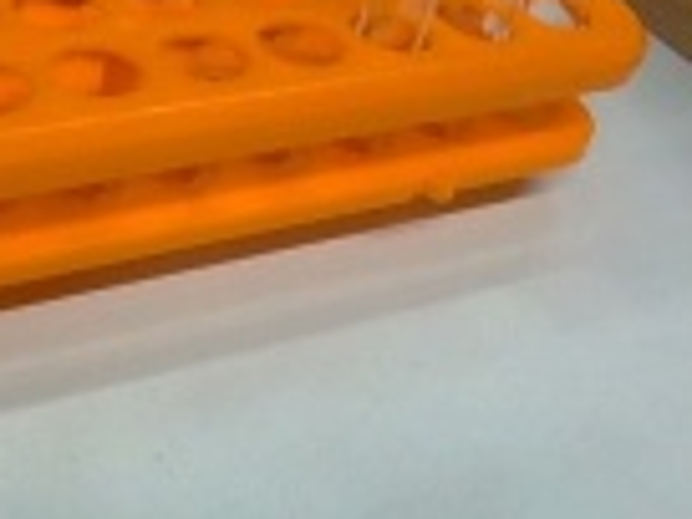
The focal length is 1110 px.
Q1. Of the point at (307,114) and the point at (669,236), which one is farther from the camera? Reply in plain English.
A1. Checking the point at (669,236) against the point at (307,114), the farther from the camera turns out to be the point at (669,236).

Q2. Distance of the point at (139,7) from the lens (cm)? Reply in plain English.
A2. The point at (139,7) lies at roughly 22.9 cm from the camera.

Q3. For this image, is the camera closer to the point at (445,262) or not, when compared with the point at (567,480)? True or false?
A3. False.

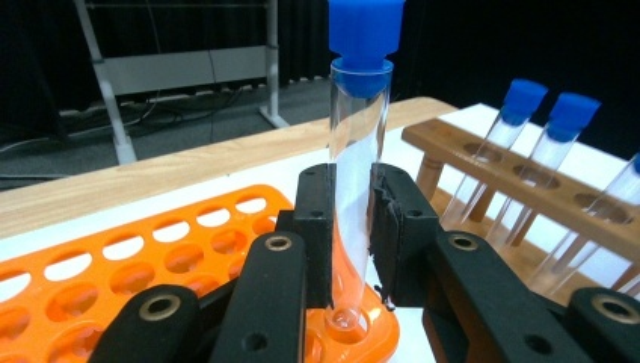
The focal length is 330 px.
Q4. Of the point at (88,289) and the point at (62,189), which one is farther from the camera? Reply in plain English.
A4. Checking the point at (62,189) against the point at (88,289), the farther from the camera turns out to be the point at (62,189).

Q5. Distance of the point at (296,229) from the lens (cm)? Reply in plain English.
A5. The point at (296,229) lies at roughly 7.8 cm from the camera.

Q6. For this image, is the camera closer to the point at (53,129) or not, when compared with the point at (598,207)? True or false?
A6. False.

